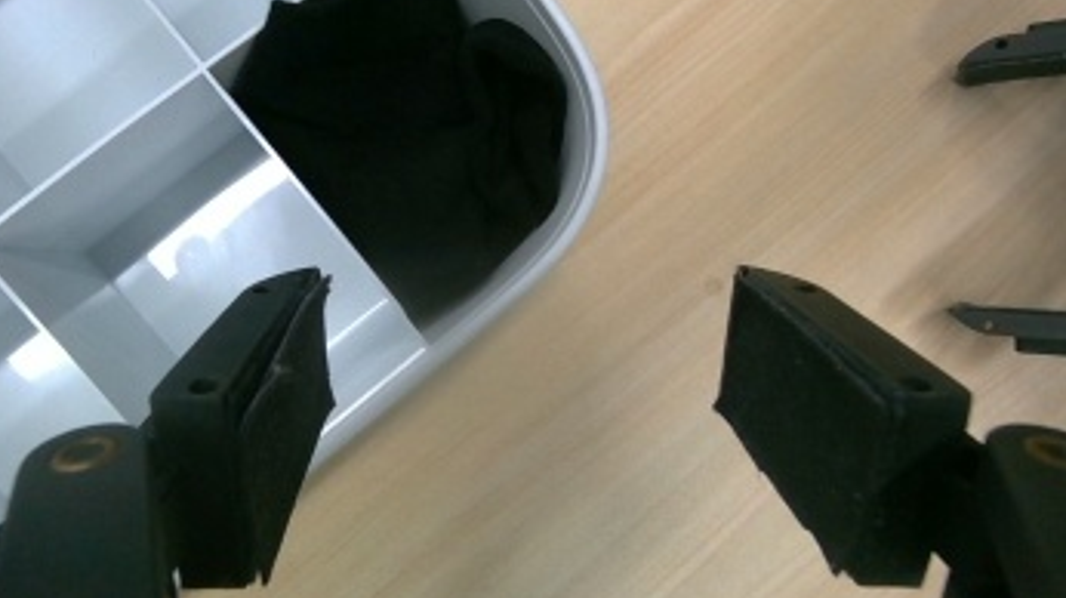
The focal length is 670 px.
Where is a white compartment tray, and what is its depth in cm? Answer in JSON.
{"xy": [56, 198], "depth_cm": 14.9}
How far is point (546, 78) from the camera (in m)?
0.138
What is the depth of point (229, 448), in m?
0.067
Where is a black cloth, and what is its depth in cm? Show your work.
Location: (405, 100)
Opposite edges: (315, 194), (517, 26)
Size in pixels = √((517 − 315)² + (194 − 26)²) = 263 px
Actual size ≈ 6.3 cm
Depth = focal length × actual size / size in pixels = 670 × 6.3 / 263 = 16.0 cm
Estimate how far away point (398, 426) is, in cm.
20.6
